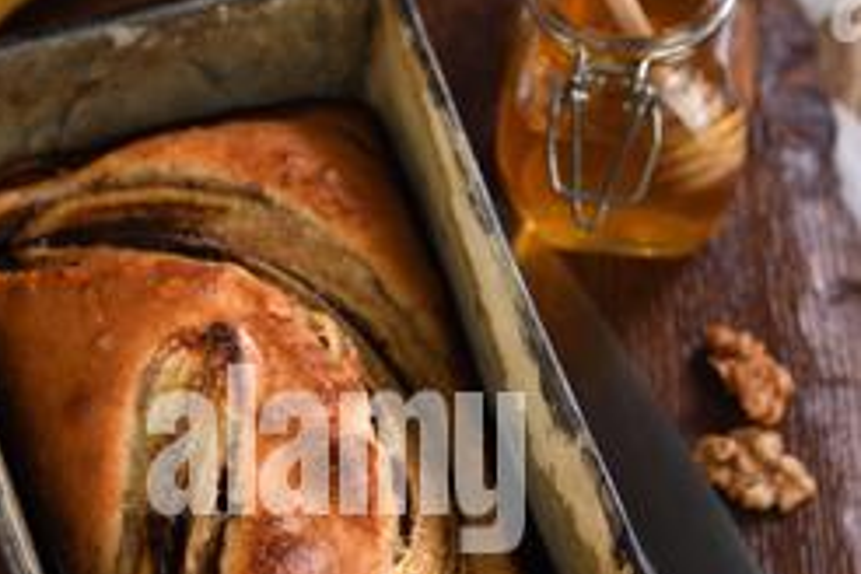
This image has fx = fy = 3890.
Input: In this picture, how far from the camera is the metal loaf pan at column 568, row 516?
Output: 82.0 centimeters.
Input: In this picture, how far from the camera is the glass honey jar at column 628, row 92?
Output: 88.8 centimeters.
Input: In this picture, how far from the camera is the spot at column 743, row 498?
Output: 89.0 centimeters.
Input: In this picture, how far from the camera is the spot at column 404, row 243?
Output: 87.1 centimeters.
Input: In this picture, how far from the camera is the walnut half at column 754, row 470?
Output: 89.3 centimeters.
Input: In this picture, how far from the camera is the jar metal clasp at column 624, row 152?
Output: 89.6 centimeters.
